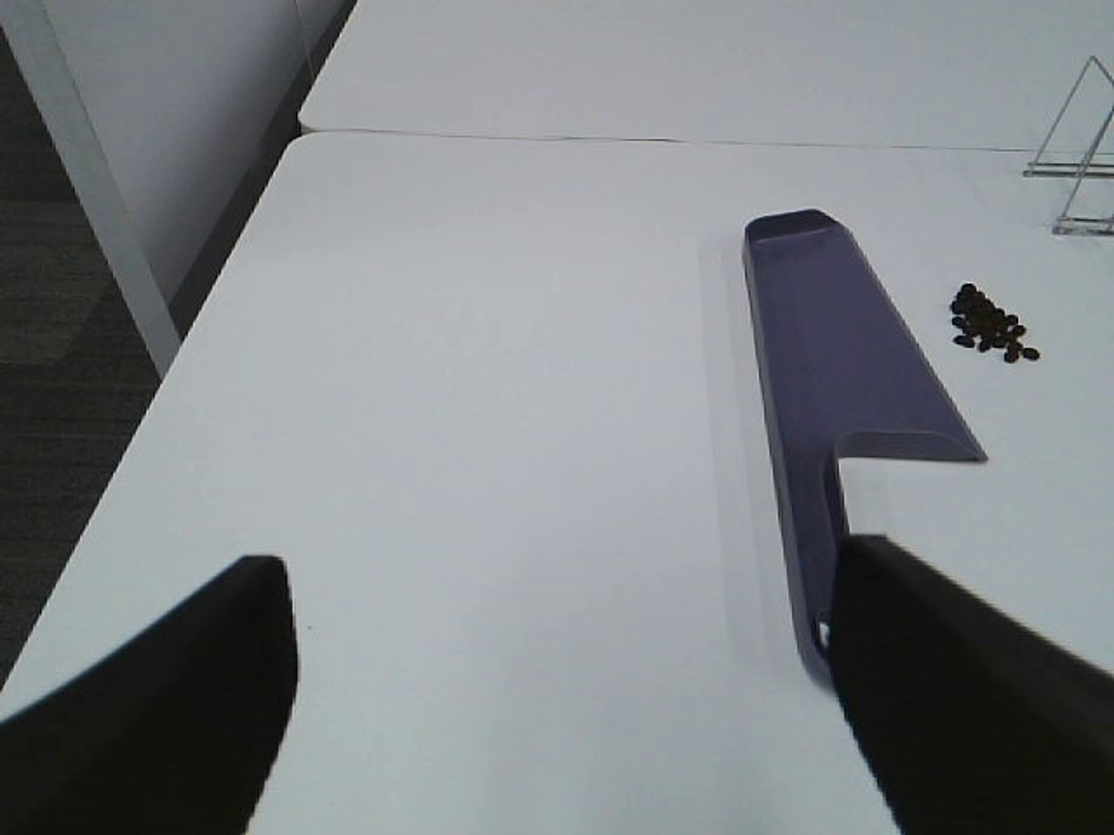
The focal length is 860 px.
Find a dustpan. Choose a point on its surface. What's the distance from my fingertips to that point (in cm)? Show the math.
Where the fingertips would meet: pixel (553, 605), depth: about 12.1 cm
Dustpan: pixel (853, 366), depth: about 50.2 cm
Forward = object depth - fingertip depth = 50.2 - 12.1 = 38.1 cm
Right of the fingertips: about 17.5 cm
Down from the fingertips: about -4.0 cm
Straight-line distance = sqrt(forward^2 + right^2 + down^2) = sqrt(38.1^2 + 17.5^2 + (-4.0)^2) = 42.1 cm
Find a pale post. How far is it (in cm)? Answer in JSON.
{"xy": [96, 193], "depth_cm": 54.2}
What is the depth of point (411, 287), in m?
0.556
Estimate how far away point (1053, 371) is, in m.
0.510
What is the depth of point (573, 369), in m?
0.508
